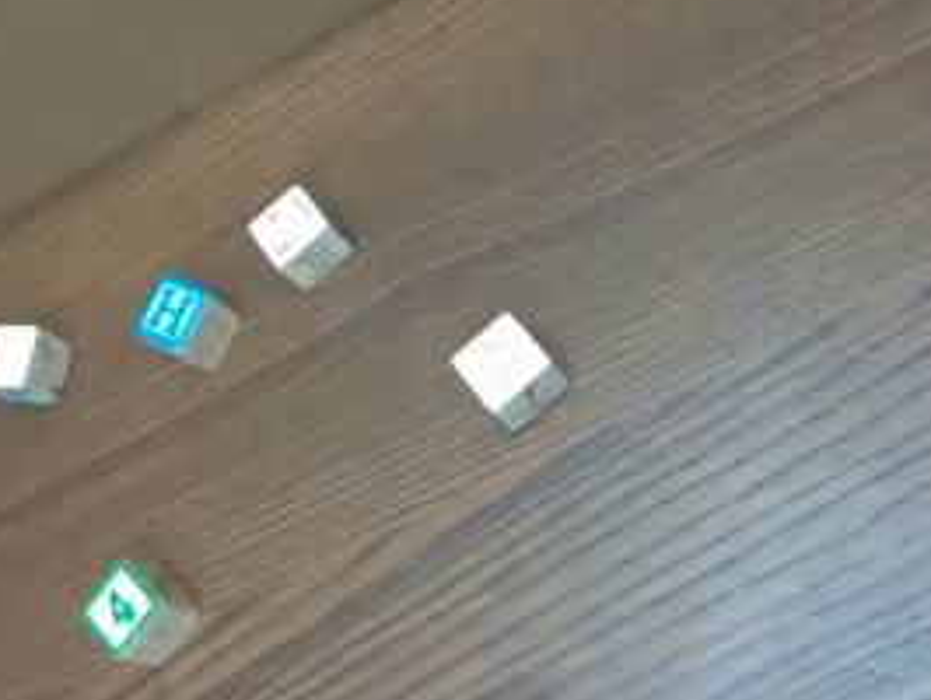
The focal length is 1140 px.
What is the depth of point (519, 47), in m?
0.53
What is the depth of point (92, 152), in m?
0.60
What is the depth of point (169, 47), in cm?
56.0
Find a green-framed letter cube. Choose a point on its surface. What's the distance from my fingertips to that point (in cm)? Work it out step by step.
Where the fingertips would meet: at (414, 649), depth ≈ 9.5 cm
Green-framed letter cube: at (141, 617), depth ≈ 44.9 cm
Forward = object depth − fingertip depth = 44.9 − 9.5 = 35.4 cm
Right of the fingertips ≈ -10.9 cm
Down from the fingertips ≈ 11.8 cm
Total distance = √(forward² + right² + down²) = √(35.4² + (-10.9)² + 11.8²) = 38.9 cm
